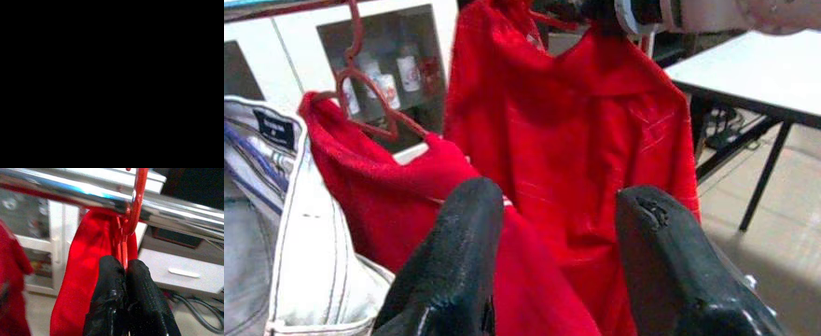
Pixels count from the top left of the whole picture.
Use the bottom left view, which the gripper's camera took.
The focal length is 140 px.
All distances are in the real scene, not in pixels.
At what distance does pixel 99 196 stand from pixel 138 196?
3.9cm

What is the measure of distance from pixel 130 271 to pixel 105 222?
8.6cm

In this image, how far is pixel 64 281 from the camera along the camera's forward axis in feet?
0.43

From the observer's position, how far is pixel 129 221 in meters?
0.10

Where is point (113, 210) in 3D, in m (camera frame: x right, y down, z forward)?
(0.002, -0.031, 0.109)

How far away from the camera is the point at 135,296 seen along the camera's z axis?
0.213 feet

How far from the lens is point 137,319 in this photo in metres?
0.06

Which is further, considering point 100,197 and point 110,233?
point 110,233

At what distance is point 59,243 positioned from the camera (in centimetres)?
69.4

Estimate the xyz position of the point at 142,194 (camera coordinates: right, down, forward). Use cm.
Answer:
(1.7, -3.0, 7.6)

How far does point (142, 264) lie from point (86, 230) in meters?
0.09

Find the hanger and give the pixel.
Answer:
(134,206)

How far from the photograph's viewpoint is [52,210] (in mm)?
595

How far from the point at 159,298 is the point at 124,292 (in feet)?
0.05

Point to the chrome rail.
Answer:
[53,189]

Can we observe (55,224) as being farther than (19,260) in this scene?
Yes

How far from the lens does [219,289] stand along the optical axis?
89.6 centimetres

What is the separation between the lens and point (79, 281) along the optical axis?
131 mm

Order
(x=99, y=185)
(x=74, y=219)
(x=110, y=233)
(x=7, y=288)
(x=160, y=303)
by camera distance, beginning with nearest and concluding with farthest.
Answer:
(x=160, y=303) < (x=99, y=185) < (x=110, y=233) < (x=7, y=288) < (x=74, y=219)
